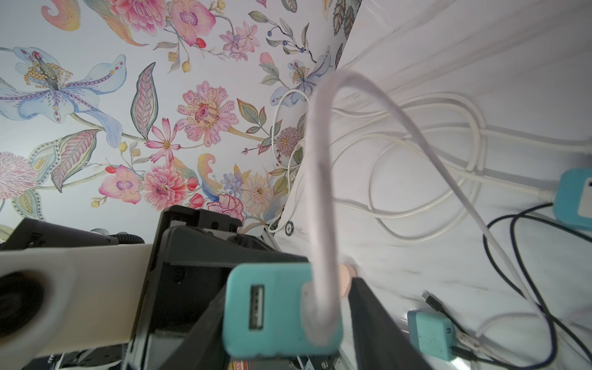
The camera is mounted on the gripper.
### Give the straight-line distance between the charger located at (272, 314) and the tool tip. In inches, please.
1.0

